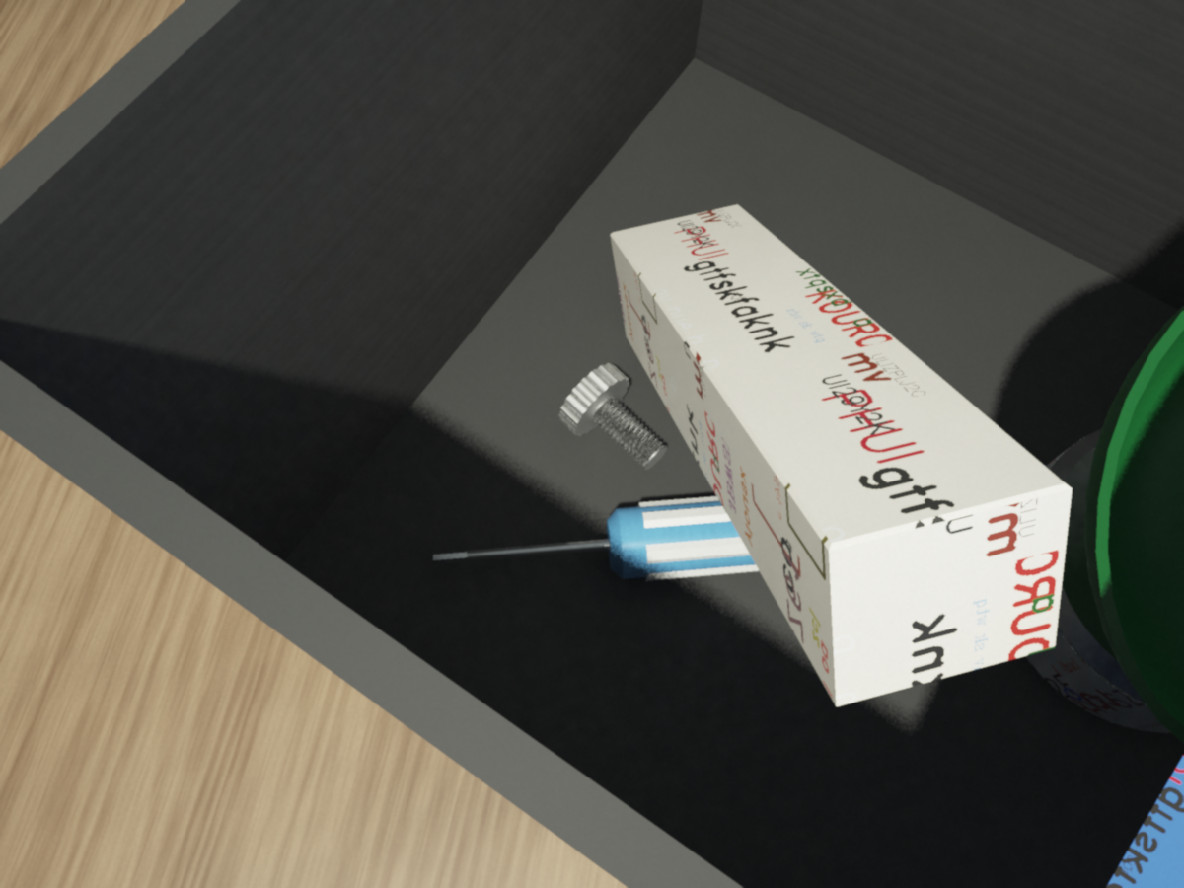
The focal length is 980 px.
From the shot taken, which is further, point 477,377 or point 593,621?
point 477,377

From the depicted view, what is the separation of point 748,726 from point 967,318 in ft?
0.514

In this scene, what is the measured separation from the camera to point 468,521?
0.302 m

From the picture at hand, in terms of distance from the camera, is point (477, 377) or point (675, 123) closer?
point (477, 377)

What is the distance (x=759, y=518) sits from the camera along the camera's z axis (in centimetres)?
20.2

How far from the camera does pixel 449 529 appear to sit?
30.1 centimetres

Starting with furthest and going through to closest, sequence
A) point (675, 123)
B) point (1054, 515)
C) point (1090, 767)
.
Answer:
point (675, 123) → point (1090, 767) → point (1054, 515)

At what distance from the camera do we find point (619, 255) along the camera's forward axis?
0.301 m

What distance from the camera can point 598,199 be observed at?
1.139ft

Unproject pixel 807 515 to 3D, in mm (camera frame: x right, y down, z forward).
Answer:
(37, 12, 168)

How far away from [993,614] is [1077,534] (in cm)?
11.1

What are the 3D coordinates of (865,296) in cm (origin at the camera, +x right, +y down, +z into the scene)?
(9.3, -5.0, 33.4)

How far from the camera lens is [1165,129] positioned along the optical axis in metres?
0.283

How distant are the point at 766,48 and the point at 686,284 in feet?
0.441

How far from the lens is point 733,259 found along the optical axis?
272 millimetres

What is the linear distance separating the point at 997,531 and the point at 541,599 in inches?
6.17

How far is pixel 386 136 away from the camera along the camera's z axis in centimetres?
22.0

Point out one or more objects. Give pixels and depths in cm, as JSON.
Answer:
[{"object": "box", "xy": [844, 461], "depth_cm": 17.9}, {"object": "bolt", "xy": [609, 414], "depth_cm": 29.9}]
